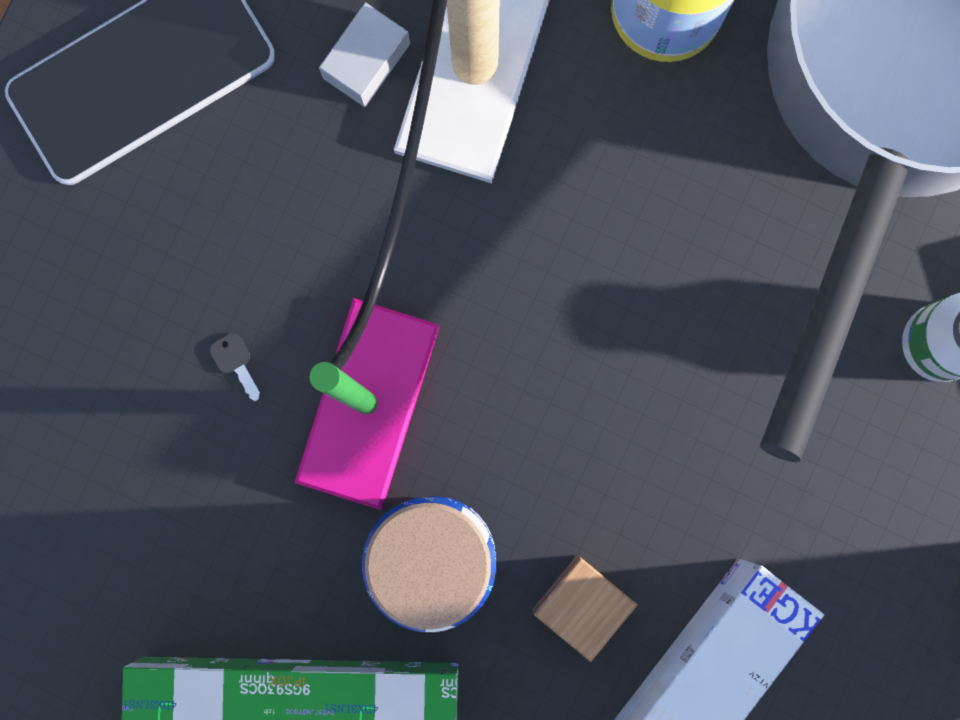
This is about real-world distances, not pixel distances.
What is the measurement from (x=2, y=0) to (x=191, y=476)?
1134 millimetres

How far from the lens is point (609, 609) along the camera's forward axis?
3.176 feet

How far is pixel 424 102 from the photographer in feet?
2.59

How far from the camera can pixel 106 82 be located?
1.02m

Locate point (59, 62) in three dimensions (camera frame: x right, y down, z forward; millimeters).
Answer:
(-241, -171, 1023)

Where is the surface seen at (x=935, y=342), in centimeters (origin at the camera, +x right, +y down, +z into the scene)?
(24.2, -0.9, 94.9)

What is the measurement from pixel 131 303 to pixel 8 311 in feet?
0.23

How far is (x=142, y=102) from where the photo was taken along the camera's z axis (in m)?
1.02

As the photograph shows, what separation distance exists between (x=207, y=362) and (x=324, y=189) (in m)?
0.12

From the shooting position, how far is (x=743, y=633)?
91.9cm

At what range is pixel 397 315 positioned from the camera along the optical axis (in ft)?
3.30

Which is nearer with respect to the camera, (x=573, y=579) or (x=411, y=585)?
(x=411, y=585)

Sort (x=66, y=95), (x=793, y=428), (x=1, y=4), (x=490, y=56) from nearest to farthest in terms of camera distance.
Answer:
(x=793, y=428) → (x=490, y=56) → (x=66, y=95) → (x=1, y=4)

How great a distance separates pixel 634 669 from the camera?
1006 mm

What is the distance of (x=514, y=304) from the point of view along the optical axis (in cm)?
102.0

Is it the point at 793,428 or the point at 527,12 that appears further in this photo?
the point at 527,12

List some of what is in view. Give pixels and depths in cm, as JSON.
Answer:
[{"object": "phone", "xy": [135, 80], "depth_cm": 102.2}, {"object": "jar", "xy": [429, 564], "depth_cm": 90.6}]

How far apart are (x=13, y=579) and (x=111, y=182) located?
0.23 meters
